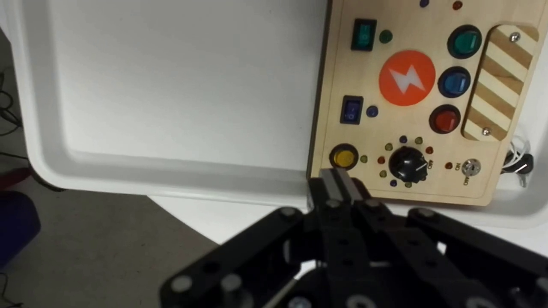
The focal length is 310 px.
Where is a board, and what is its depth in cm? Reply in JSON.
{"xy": [454, 188], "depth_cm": 25.8}
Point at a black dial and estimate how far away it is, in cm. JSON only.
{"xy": [408, 164], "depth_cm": 24.5}
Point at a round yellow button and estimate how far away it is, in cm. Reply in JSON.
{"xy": [343, 157], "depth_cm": 25.5}
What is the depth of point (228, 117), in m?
0.272
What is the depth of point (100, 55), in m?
0.256
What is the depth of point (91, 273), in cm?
115.8
